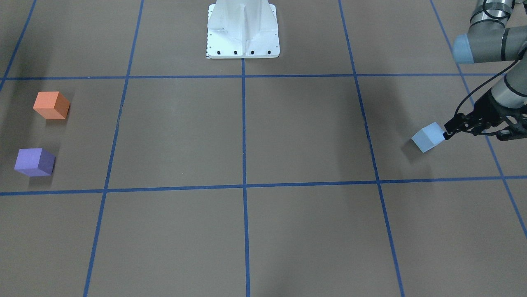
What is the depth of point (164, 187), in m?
0.822
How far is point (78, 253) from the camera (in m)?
0.738
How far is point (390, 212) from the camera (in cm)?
81.9
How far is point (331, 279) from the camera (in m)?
0.746
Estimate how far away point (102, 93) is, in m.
0.947
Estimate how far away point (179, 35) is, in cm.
106.0
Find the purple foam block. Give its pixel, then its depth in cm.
(33, 162), 77.2 cm
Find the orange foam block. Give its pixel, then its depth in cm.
(51, 105), 84.4 cm
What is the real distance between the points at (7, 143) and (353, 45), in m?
1.189
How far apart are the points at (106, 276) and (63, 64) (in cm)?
72.7
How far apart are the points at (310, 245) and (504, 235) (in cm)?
56.4
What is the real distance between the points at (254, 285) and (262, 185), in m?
0.265
